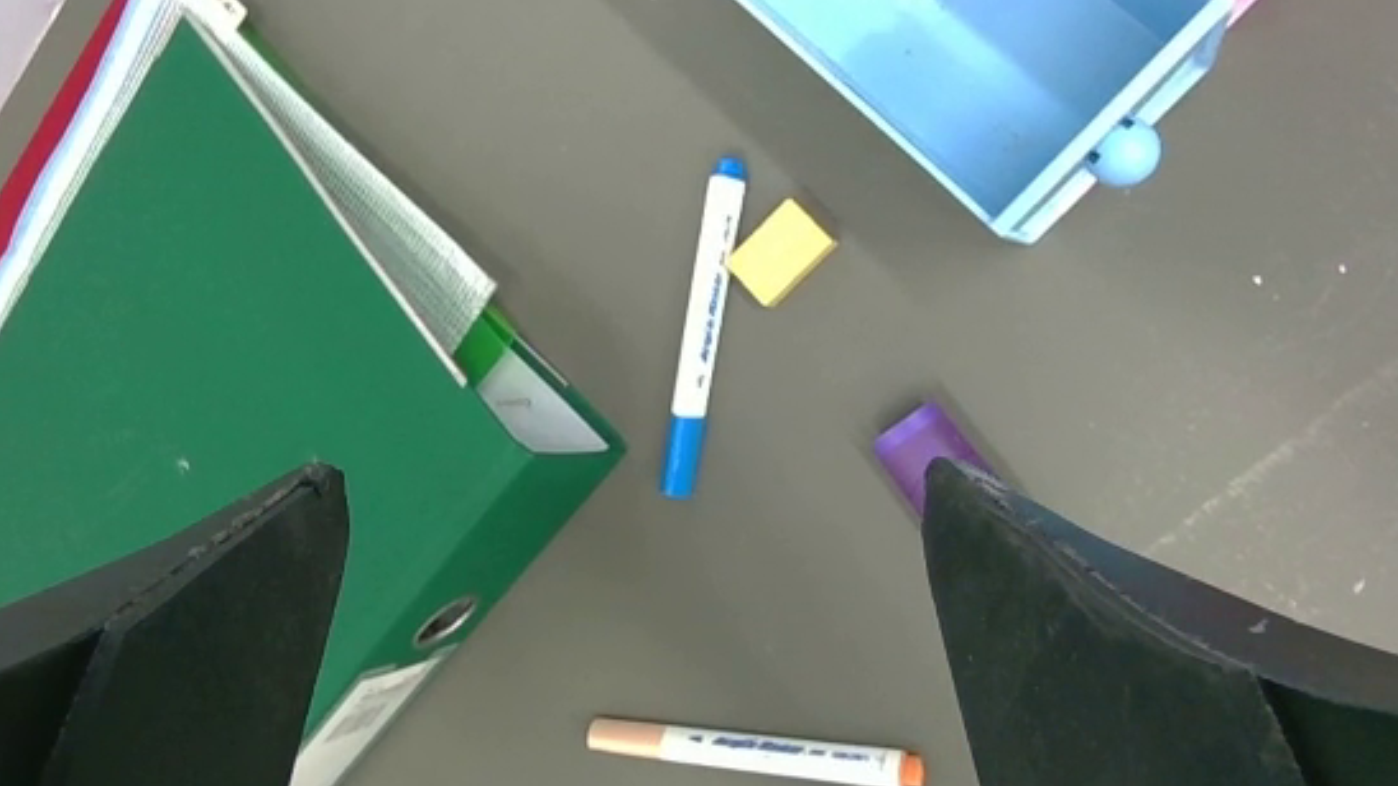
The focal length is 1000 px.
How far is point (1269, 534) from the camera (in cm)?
29.5
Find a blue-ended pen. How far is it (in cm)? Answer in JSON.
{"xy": [697, 327], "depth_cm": 35.9}
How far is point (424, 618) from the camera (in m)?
0.35
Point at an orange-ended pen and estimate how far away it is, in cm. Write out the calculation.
Position in the image: (753, 751)
Endpoints: (587, 736), (924, 773)
Size in pixels = sqrt((924 - 587)^2 + (773 - 736)^2) = 339 px
Actual size ≈ 12.4 cm
Depth = focal length * actual size / size in pixels = 1000 * 12.4 / 339 = 36.6 cm
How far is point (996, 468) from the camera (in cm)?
32.6
